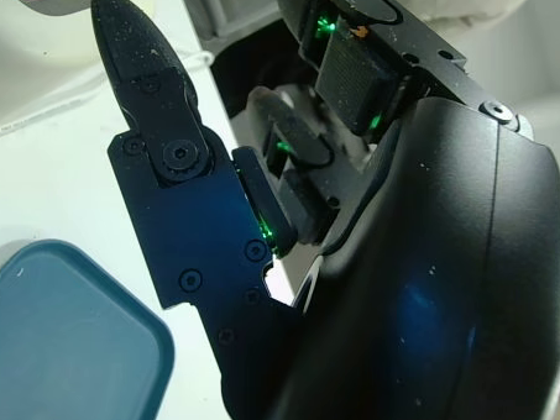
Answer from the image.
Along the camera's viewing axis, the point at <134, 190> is 8 cm out.
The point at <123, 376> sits 31 cm from the camera.
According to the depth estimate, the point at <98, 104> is 35 cm from the camera.
